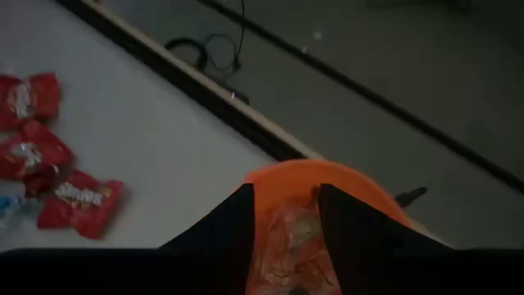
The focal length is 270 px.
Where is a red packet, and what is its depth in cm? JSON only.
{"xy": [35, 152], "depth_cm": 29.5}
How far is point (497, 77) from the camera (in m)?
1.667
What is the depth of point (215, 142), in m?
0.342
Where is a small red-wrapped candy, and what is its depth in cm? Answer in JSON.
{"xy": [80, 205], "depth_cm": 27.1}
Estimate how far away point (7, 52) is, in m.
0.382
